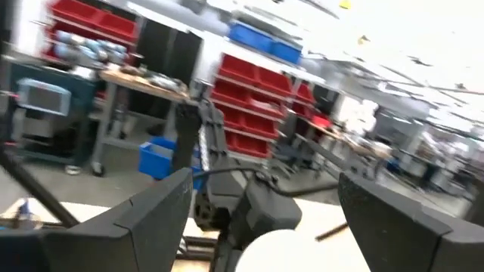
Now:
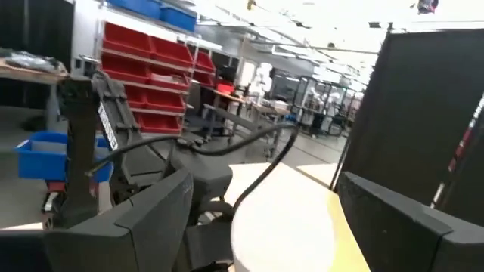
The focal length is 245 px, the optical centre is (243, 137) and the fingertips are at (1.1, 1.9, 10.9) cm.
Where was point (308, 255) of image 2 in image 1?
out of view
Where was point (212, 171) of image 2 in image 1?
[281, 210]
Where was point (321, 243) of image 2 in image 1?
out of view
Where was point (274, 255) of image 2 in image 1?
out of view
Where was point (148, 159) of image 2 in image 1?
[230, 182]
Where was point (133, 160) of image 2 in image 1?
[216, 182]
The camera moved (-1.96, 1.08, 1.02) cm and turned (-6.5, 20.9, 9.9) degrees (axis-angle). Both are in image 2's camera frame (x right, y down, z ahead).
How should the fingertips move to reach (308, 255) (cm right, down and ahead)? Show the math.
Same point in image 1: out of view, so can't triangulate
Estimated depth ≈ 12.3 cm
Right of the camera = (x - centre x) · depth / focal length = (308 - 243) · 12.3 / 245 = 3.3 cm
Down from the camera = (y - centre y) · depth / focal length = (255 - 137) · 12.3 / 245 = 5.9 cm
Offset = (right, down, depth) - fingertips = (3.3, 5.9, 12.3) - (1.1, 1.9, 10.9) = (2.2, 4.0, 1.4) cm
Between the fingers? no
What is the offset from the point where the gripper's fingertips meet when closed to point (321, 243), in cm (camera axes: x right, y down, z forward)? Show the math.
Same point in image 1: out of view, so can't triangulate
Estimated depth ≈ 12.5 cm
Right of the camera = (x - centre x) · depth / focal length = (321 - 243) · 12.5 / 245 = 4.0 cm
Down from the camera = (y - centre y) · depth / focal length = (243 - 137) · 12.5 / 245 = 5.4 cm
Offset = (right, down, depth) - fingertips = (4.0, 5.4, 12.5) - (1.1, 1.9, 10.9) = (2.9, 3.5, 1.6) cm
Between the fingers? no
